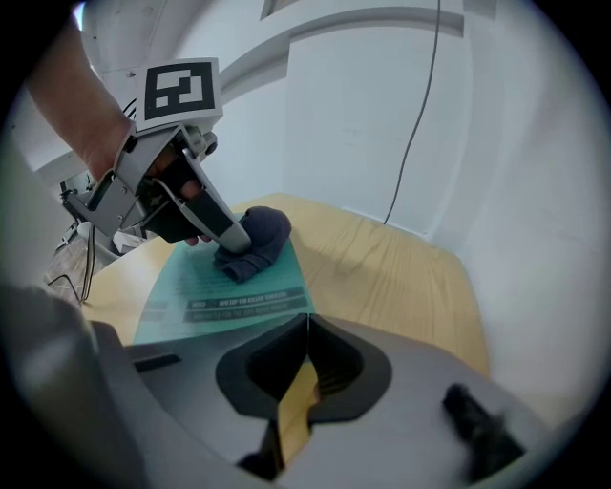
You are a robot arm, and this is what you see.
* **cloth (x, y):** <256, 239>
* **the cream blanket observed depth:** Not found.
